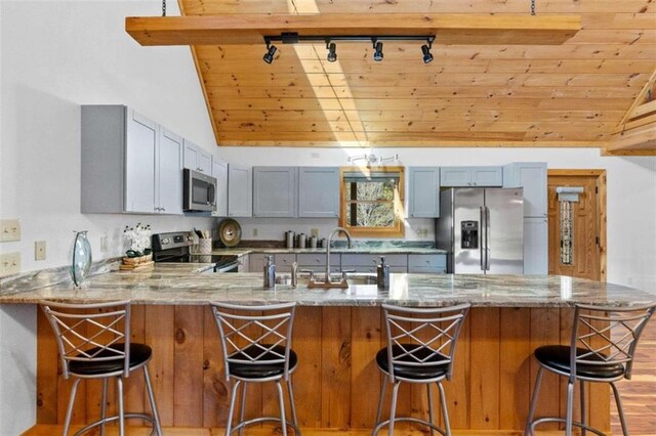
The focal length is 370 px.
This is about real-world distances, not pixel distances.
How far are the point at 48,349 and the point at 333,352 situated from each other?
171 cm

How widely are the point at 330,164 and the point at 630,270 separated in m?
4.70

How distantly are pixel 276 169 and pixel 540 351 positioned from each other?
399 centimetres

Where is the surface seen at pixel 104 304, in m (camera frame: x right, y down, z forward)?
(-1.08, 0.42, 1.78)

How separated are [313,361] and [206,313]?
27.6 inches

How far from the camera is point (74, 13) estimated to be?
8.29 ft

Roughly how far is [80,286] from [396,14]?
2469 mm

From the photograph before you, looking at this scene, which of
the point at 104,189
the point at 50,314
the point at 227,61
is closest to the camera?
the point at 50,314

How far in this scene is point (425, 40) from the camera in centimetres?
223

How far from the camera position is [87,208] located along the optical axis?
2613mm

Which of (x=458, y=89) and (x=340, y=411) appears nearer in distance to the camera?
(x=340, y=411)

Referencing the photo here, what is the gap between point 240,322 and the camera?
2.19 meters

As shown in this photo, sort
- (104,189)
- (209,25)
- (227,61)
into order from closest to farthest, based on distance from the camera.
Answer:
(209,25) → (104,189) → (227,61)

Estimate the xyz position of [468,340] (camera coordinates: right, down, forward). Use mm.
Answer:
(842, 731, 2213)

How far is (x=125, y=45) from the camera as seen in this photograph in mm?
3123

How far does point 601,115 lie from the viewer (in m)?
5.05

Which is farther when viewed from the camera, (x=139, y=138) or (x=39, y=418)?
(x=139, y=138)

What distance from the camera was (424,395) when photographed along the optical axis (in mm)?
2232

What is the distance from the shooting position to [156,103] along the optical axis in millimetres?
3650

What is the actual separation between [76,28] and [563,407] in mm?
4005

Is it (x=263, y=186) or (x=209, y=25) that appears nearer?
(x=209, y=25)

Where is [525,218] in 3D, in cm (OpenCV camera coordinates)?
(264, 1, 496)

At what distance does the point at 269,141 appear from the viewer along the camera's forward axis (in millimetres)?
5520
